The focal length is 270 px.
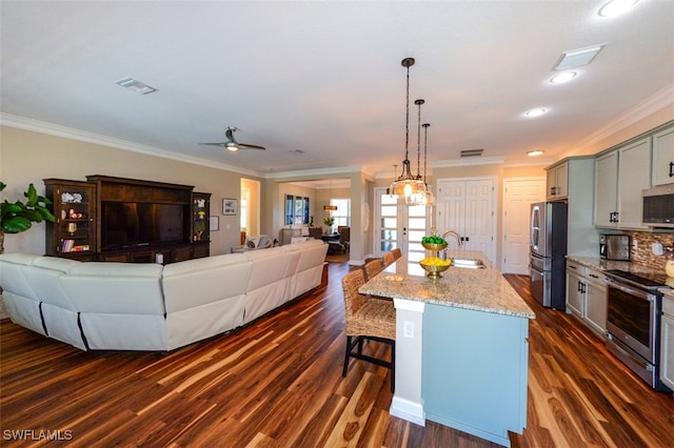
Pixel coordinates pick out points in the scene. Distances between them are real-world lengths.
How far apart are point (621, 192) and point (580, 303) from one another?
145 cm

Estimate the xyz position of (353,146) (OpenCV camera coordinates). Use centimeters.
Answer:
(32, -153, 529)

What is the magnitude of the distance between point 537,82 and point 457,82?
81 cm

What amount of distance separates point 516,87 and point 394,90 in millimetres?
1284

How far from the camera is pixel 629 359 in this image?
2.48m

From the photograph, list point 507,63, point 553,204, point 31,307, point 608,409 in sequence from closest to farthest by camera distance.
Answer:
point 608,409, point 507,63, point 31,307, point 553,204

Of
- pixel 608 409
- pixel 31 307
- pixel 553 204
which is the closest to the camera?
pixel 608 409

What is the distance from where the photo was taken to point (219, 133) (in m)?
4.48

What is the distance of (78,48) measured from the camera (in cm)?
224

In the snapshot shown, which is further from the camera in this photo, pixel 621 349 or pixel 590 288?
pixel 590 288

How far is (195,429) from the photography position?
70.6 inches

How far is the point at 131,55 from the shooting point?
231 cm

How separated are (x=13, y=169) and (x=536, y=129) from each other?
783 cm

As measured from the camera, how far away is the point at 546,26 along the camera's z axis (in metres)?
1.92

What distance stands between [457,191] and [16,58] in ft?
23.5

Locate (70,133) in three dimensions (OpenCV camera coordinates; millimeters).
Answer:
(-4330, -1478, 4336)

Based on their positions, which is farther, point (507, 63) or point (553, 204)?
point (553, 204)

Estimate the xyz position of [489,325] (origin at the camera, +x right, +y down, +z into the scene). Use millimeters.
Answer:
(979, 654, 1720)

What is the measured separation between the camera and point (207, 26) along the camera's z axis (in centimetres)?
194

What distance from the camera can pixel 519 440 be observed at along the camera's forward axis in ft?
5.64

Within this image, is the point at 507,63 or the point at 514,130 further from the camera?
the point at 514,130

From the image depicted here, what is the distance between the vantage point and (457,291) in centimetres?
196

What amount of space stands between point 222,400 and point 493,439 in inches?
75.7
